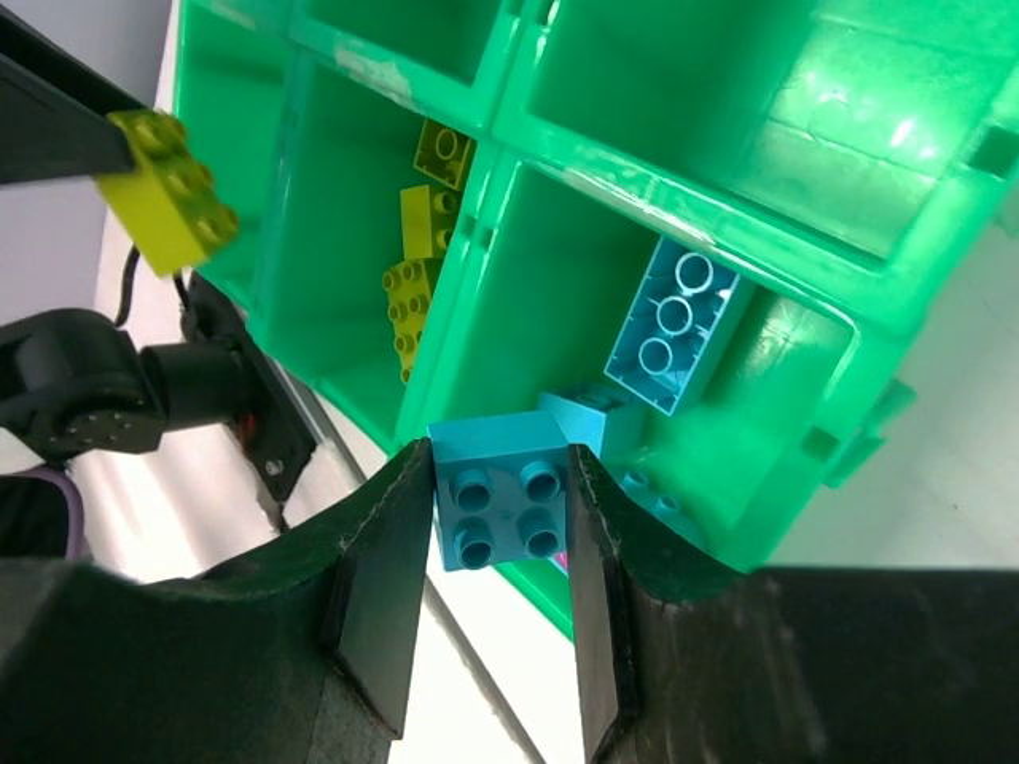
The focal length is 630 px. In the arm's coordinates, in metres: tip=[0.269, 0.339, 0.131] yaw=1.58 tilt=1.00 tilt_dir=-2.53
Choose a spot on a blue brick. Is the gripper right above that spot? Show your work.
Blue brick: at (599, 417)
Going straight down, the gripper lands at: (499, 456)
Offset right in the image ≈ -0.027 m (measured parallel to the ground, though from here the point appears right of the landing spot)
Offset up in the image ≈ -0.004 m
Image right, in the arm's axes = (cos(yaw), sin(yaw)) = (cos(1.58), sin(1.58)) = (-0.009, 1.000)
Image up, in the arm's axes = (-sin(yaw), cos(yaw)) = (-1.000, -0.009)
Move = offset right * image right + offset up * image up = -0.027 * (-0.009, 1.000) + (-0.004) * (-1.000, -0.009) = (0.004, -0.027) m
Target = tip + move = (0.269, 0.339) + (0.004, -0.027) = (0.273, 0.312) m
Length of the move = sqrt(0.004^2 + (-0.027)^2) = 0.027 m
Lined up (within 0.02 m)? 0.027 >= 0.02, so no
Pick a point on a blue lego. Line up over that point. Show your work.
Blue lego: at (691, 301)
Going straight down, the gripper lands at: (499, 456)
Offset right in the image ≈ 0.002 m
Offset up in the image ≈ 0.038 m
Image right, in the arm's axes = (cos(yaw), sin(yaw)) = (cos(1.58), sin(1.58)) = (-0.009, 1.000)
Image up, in the arm's axes = (-sin(yaw), cos(yaw)) = (-1.000, -0.009)
Move = offset right * image right + offset up * image up = 0.002 * (-0.009, 1.000) + 0.038 * (-1.000, -0.009) = (-0.038, 0.002) m
Target = tip + move = (0.269, 0.339) + (-0.038, 0.002) = (0.231, 0.341) m
Length of the move = sqrt((-0.038)^2 + 0.002^2) = 0.038 m
Lined up already (within 0.02 m)? 0.038 >= 0.02, so no
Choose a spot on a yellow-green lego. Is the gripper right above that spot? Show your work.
Yellow-green lego: at (167, 207)
Going straight down, the gripper lands at: (499, 456)
Offset right in the image ≈ -0.114 m
Offset up in the image ≈ 0.067 m
Image right, in the arm's axes = (cos(yaw), sin(yaw)) = (cos(1.58), sin(1.58)) = (-0.009, 1.000)
Image up, in the arm's axes = (-sin(yaw), cos(yaw)) = (-1.000, -0.009)
Move = offset right * image right + offset up * image up = -0.114 * (-0.009, 1.000) + 0.067 * (-1.000, -0.009) = (-0.066, -0.115) m
Target = tip + move = (0.269, 0.339) + (-0.066, -0.115) = (0.203, 0.224) m
Length of the move = sqrt((-0.066)^2 + (-0.115)^2) = 0.133 m
Lined up (within 0.02 m)? 0.133 >= 0.02, so no
